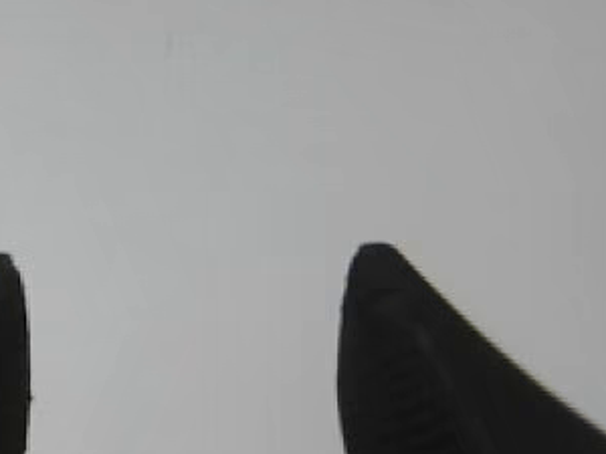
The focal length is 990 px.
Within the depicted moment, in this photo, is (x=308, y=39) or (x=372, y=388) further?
(x=308, y=39)

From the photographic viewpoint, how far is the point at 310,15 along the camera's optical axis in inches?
17.50

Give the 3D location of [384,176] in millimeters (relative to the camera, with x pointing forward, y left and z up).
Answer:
(401, -33, 20)

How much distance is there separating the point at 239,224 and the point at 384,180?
62mm

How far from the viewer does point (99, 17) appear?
43.1 cm

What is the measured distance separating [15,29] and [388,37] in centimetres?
16.6

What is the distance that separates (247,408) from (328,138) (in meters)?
0.121

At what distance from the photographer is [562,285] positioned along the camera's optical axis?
0.384m

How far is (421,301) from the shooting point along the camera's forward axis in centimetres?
10.7

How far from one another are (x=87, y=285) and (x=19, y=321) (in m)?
0.255

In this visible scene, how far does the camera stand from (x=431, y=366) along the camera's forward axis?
0.094 metres

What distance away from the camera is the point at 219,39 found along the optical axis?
432 mm

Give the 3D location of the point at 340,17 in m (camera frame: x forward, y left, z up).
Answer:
(0.446, -0.017, 0.095)

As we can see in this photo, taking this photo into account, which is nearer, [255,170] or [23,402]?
[23,402]

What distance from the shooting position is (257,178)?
394mm

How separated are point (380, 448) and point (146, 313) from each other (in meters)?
0.258

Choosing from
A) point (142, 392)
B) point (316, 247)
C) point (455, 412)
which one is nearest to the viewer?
point (455, 412)

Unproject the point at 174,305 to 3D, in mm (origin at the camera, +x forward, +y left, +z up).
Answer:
(361, 47, -29)

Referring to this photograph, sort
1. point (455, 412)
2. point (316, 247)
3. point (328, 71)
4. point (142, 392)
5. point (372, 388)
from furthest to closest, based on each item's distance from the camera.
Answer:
point (328, 71) → point (316, 247) → point (142, 392) → point (372, 388) → point (455, 412)

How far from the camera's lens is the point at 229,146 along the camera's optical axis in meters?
0.401

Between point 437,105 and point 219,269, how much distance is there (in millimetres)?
123

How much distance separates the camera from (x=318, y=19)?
444 mm

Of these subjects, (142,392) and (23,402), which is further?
(142,392)
